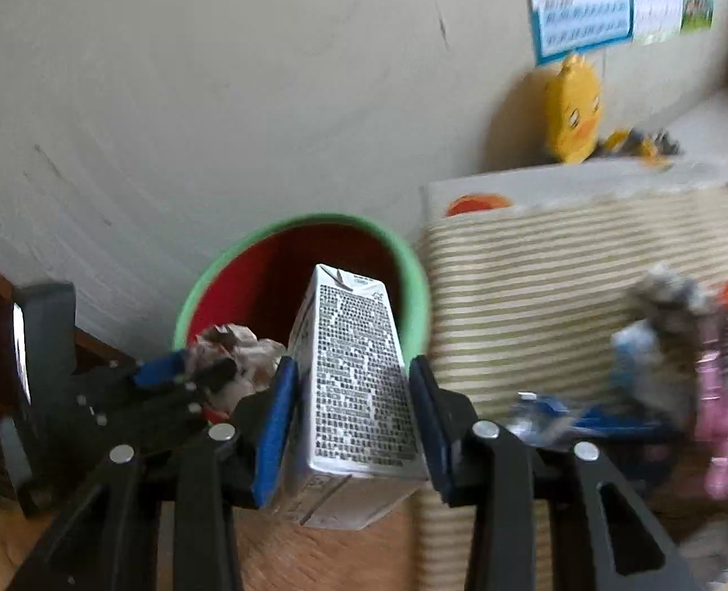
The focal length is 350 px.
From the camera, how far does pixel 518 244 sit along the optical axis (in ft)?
0.919

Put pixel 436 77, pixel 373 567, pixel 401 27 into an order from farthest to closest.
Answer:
pixel 436 77, pixel 401 27, pixel 373 567

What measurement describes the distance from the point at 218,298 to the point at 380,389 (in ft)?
0.953

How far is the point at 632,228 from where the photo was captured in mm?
248

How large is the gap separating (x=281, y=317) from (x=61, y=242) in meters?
0.402

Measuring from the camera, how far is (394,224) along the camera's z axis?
679 mm

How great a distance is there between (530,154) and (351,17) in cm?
50.7

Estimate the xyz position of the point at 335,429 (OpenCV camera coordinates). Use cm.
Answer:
(-0.8, 3.9, 9.6)

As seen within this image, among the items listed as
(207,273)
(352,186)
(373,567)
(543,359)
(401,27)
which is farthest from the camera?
(352,186)

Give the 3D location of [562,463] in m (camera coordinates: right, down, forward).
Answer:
(0.049, 0.042, 0.068)

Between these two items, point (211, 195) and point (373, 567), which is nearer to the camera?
point (373, 567)

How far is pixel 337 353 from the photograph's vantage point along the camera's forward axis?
12.0cm

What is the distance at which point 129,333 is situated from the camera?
0.613 metres

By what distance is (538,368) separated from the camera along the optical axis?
0.750 feet

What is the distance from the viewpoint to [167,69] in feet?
1.003

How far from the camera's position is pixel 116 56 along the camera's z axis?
0.845ft

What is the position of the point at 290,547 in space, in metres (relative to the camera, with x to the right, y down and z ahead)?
(-0.047, 0.170, 0.184)

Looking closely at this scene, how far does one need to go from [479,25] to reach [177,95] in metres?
0.457

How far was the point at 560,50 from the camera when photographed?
466mm

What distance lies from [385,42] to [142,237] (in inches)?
18.68

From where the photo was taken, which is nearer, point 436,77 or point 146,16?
point 146,16

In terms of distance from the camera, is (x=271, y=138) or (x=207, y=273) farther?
(x=271, y=138)

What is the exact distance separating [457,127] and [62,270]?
0.749 m
